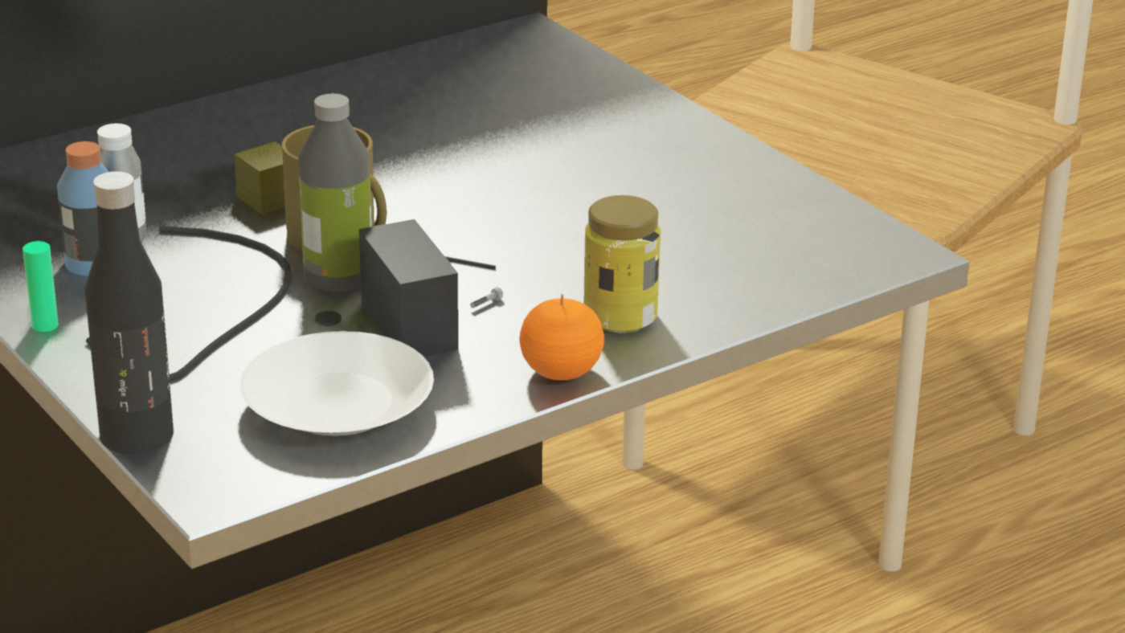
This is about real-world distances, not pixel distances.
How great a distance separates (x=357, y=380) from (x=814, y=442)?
49.39 inches

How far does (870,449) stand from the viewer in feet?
10.198

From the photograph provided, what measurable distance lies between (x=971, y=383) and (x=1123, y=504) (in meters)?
0.328

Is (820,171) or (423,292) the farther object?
(820,171)

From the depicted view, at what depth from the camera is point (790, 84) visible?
3.006 meters

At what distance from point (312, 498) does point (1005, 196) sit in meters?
1.192

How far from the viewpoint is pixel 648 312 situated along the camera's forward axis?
6.751ft

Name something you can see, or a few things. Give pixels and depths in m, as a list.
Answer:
- bottle [127,328]: 1.828 m

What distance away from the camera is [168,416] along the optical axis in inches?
74.51

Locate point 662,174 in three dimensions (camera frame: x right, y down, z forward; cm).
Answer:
(10.0, -14.1, 233.5)

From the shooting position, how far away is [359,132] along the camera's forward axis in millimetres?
2193

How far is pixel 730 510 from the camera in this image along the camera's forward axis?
117.36 inches

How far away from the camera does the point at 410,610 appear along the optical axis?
109.91 inches

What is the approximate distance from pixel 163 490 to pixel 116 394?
8.7 cm

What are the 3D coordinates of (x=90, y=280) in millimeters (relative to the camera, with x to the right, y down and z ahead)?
(-368, -28, 1826)

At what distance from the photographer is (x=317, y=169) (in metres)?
2.062

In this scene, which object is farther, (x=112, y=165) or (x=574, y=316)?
(x=112, y=165)
